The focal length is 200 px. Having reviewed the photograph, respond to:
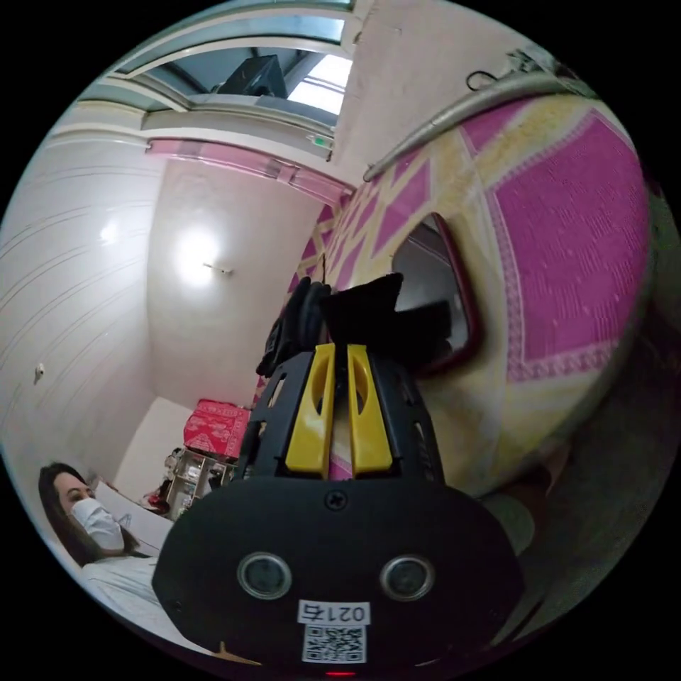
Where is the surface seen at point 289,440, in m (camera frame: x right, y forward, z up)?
(-0.018, 0.066, -0.034)

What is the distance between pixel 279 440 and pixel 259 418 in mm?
13

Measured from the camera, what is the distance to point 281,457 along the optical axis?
0.197ft

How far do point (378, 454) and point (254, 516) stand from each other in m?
0.043

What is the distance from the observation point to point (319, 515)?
4.0 centimetres

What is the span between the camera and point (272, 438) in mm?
66

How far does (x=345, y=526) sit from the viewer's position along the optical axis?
3.8cm

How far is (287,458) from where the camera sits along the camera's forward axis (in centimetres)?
6.0

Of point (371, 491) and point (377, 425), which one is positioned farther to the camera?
point (377, 425)

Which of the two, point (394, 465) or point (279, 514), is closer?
point (279, 514)

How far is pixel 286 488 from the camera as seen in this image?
0.046 meters

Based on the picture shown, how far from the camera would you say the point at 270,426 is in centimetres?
7.0

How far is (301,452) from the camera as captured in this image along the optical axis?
2.47 inches

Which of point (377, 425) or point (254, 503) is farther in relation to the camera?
point (377, 425)

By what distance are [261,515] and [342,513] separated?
0.022m

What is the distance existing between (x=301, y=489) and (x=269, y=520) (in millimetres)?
12

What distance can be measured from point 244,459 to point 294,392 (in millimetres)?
34

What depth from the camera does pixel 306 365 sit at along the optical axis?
9.8cm

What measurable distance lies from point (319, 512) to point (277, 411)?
43 millimetres

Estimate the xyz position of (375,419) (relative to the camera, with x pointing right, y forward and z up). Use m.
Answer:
(0.014, 0.073, -0.028)

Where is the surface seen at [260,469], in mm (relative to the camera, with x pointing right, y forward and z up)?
(-26, 56, -41)
